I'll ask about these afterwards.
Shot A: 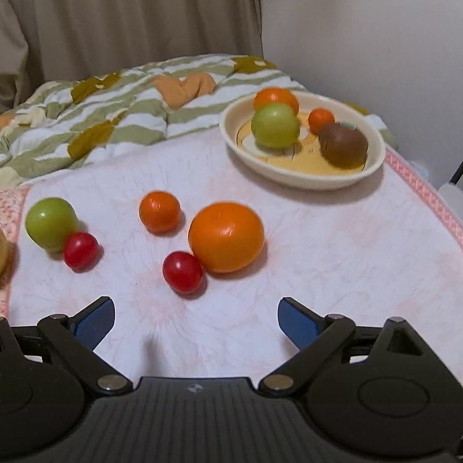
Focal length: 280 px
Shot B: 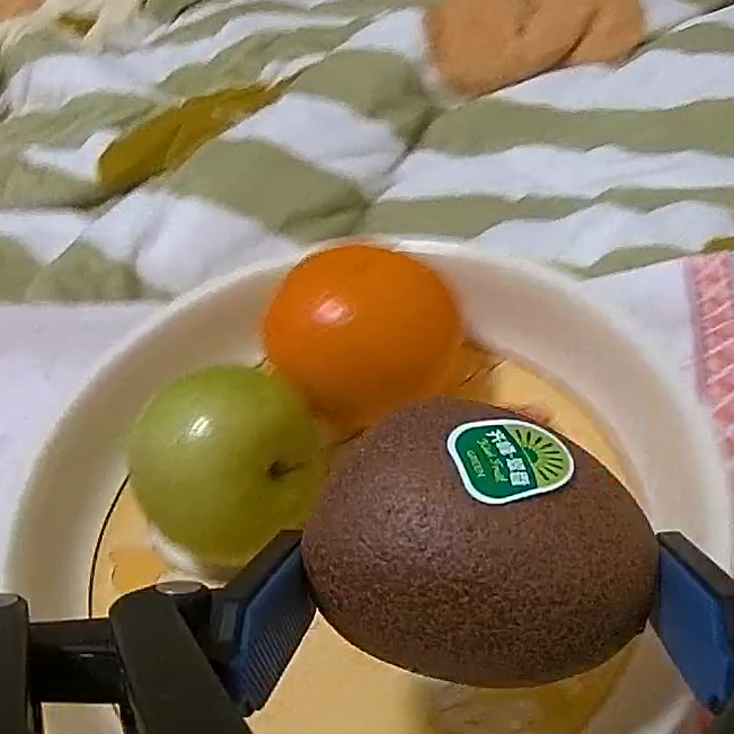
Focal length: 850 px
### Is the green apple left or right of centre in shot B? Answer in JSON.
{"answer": "left"}

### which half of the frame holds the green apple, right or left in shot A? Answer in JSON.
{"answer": "left"}

